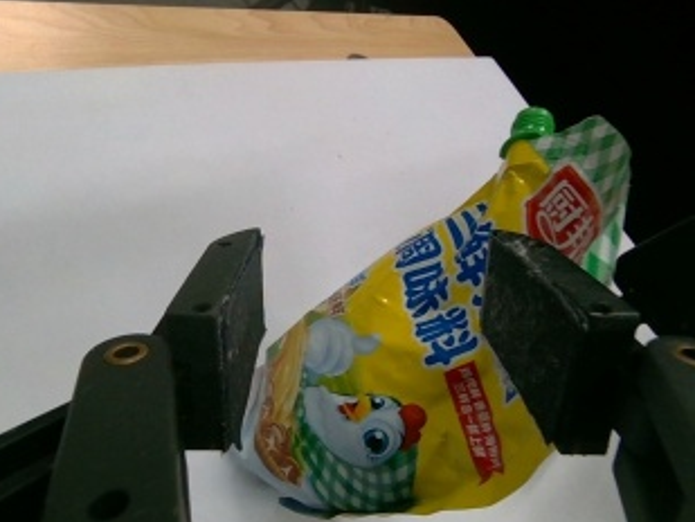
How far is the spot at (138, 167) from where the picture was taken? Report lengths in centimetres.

roughly 28.7 cm

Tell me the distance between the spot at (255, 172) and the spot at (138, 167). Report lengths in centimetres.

roughly 7.9 cm

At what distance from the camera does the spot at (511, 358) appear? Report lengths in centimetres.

roughly 9.7 cm

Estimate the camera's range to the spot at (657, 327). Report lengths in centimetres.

roughly 33.6 cm

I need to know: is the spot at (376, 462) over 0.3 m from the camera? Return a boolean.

false

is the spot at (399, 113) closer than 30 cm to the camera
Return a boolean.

false

